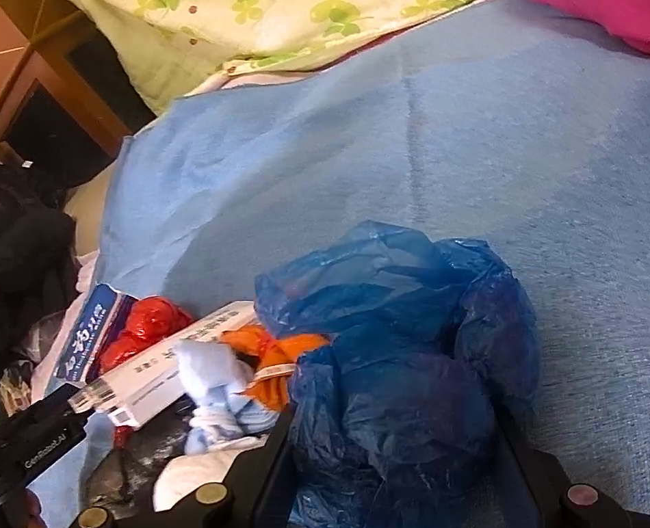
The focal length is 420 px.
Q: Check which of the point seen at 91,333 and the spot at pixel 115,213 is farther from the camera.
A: spot at pixel 115,213
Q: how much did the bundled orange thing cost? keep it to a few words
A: can't tell from the photo
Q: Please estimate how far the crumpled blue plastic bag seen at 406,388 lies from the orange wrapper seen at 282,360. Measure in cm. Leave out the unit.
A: 10.2
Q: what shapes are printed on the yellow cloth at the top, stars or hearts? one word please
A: clovers
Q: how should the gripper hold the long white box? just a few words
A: gently, across its narrow sides
